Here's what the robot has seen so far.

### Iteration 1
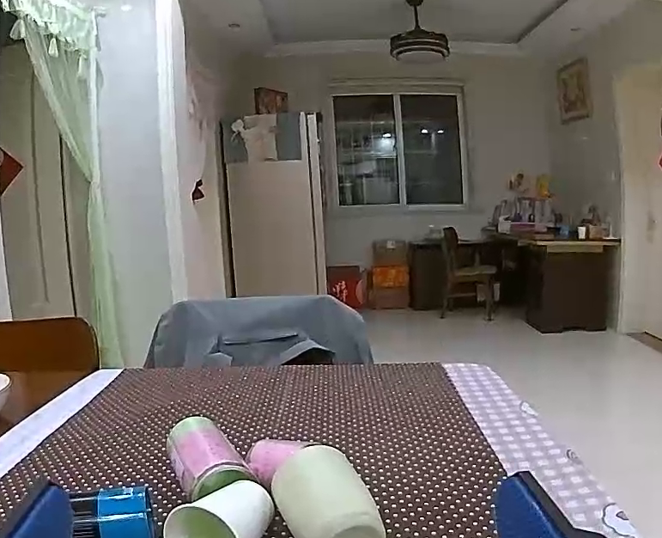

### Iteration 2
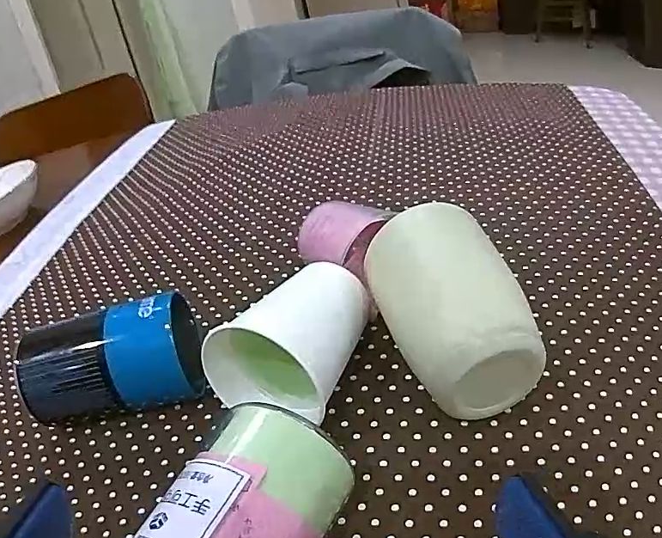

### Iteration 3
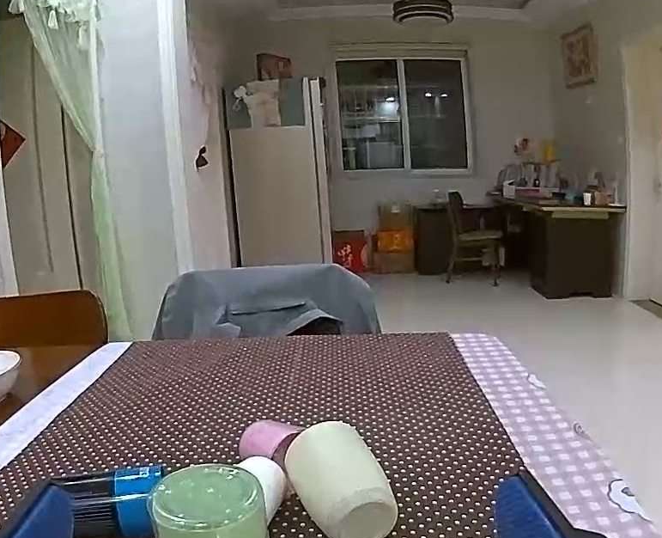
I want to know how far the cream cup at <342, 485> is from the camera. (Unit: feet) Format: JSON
{"answer_ft": 1.3}
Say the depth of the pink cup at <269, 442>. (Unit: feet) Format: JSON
{"answer_ft": 1.6}
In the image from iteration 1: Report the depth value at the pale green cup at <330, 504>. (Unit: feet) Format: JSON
{"answer_ft": 1.2}
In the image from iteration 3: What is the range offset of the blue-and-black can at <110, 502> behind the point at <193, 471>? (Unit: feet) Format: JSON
{"answer_ft": 0.3}
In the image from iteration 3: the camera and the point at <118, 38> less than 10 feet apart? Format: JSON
{"answer": true}
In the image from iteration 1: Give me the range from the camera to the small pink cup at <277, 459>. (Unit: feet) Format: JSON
{"answer_ft": 1.5}
